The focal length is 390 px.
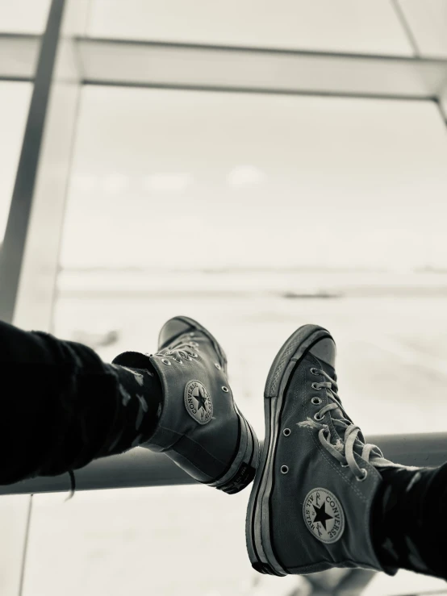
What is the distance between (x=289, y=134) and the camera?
57.9 inches

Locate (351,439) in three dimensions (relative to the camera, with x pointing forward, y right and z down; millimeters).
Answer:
(527, 174, 192)

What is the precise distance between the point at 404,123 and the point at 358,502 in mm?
1559

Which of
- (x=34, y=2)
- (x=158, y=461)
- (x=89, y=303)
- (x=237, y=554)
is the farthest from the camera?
(x=34, y=2)

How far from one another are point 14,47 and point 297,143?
1.05 meters

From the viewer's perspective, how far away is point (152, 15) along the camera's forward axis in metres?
1.56

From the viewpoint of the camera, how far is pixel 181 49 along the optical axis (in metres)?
1.39

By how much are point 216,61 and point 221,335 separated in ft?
3.49

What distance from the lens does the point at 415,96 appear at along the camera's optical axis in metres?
1.62

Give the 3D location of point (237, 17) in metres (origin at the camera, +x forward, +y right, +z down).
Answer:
(1.61, 0.06, -1.17)

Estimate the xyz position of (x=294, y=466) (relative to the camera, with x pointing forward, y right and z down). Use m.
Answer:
(0.53, 0.10, 0.23)

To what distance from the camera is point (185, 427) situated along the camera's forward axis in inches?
20.4

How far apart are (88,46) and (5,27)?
416 millimetres

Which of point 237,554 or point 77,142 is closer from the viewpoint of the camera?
point 237,554

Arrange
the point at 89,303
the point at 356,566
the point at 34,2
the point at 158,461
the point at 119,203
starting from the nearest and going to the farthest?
the point at 356,566 < the point at 158,461 < the point at 89,303 < the point at 119,203 < the point at 34,2

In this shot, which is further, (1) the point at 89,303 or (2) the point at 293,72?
(2) the point at 293,72

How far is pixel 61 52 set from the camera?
1.17 meters

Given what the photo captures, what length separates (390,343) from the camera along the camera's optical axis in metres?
1.03

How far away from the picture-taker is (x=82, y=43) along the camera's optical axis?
52.5 inches

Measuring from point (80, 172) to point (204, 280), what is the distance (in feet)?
1.92

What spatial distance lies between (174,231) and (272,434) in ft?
2.63

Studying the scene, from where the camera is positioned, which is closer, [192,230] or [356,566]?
[356,566]

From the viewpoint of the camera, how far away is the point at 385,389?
91cm
